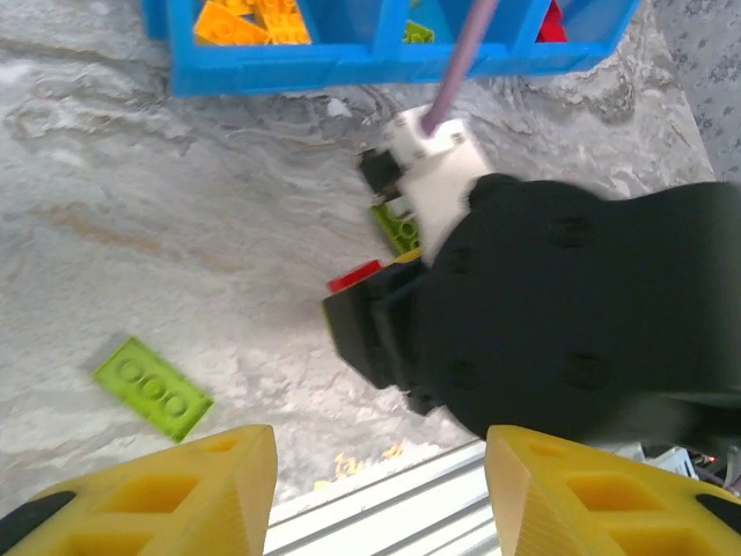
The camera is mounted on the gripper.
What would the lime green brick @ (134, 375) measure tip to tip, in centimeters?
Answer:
6.3cm
